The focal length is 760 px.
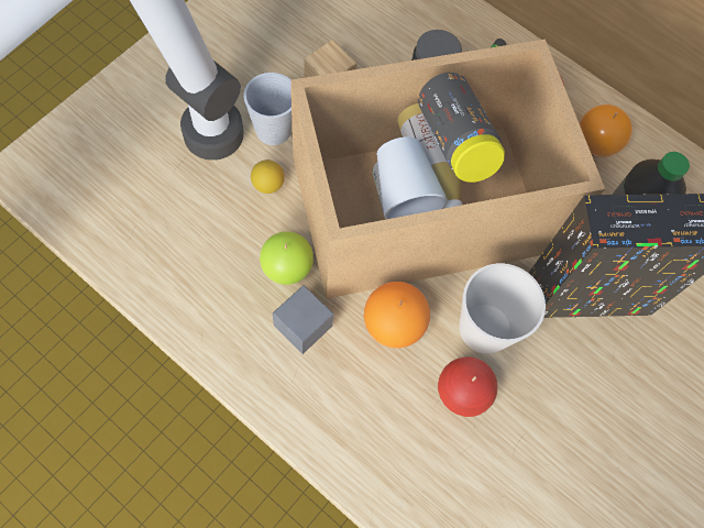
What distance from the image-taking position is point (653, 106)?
1316mm

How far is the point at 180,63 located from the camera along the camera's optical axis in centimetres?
81.1

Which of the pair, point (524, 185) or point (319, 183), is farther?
point (524, 185)

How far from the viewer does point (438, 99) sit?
834mm

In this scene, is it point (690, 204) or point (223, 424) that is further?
point (223, 424)

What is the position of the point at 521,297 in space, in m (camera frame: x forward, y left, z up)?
(0.882, -0.196, -0.039)

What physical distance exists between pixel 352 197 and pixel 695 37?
60.9 centimetres

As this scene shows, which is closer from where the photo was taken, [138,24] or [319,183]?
[319,183]

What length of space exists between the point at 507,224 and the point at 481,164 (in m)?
0.082

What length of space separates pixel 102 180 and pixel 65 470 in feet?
2.288

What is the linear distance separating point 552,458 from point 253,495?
72.0 centimetres

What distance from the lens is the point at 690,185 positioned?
1018mm

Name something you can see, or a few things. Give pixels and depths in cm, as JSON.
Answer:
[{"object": "jar", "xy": [461, 127], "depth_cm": 79.7}, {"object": "ball", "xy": [267, 176], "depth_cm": 94.3}, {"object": "cup", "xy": [499, 308], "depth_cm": 92.9}]

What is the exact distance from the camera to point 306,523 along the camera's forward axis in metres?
1.408

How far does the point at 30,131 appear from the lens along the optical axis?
3.265 ft

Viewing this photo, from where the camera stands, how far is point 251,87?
37.53 inches

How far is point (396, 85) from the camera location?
0.879m

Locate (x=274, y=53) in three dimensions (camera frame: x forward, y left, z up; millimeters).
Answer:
(1063, 108, 293)
